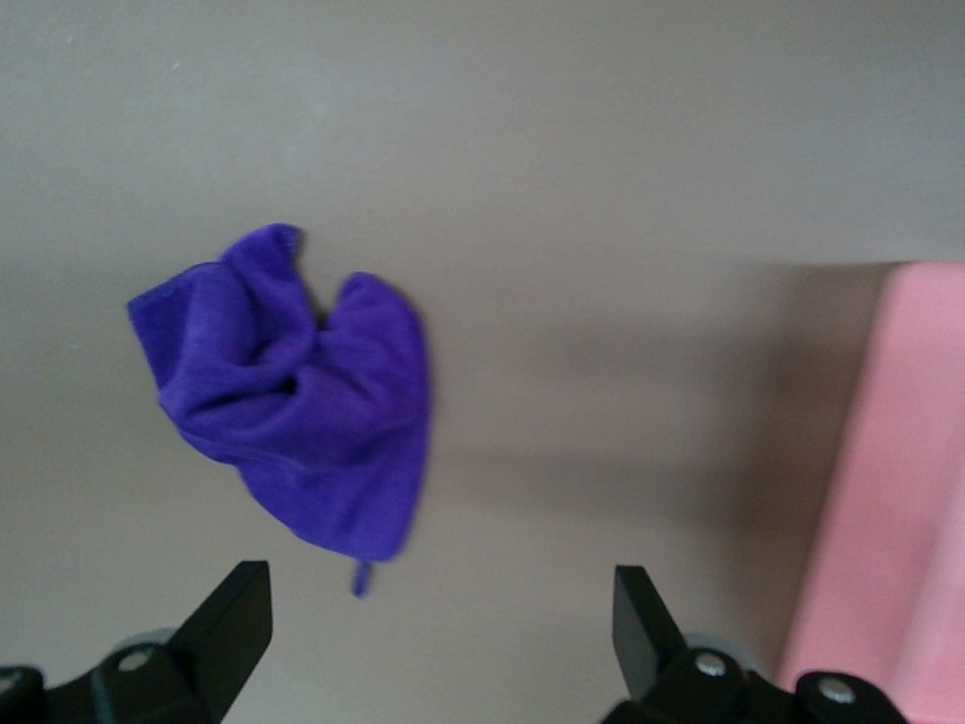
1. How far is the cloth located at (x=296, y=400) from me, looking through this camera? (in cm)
28.9
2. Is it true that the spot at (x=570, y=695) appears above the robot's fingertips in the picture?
no
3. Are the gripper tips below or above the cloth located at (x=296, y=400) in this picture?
below
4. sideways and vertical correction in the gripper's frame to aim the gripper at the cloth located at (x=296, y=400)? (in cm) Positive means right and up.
(-8.2, 2.7)
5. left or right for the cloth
left
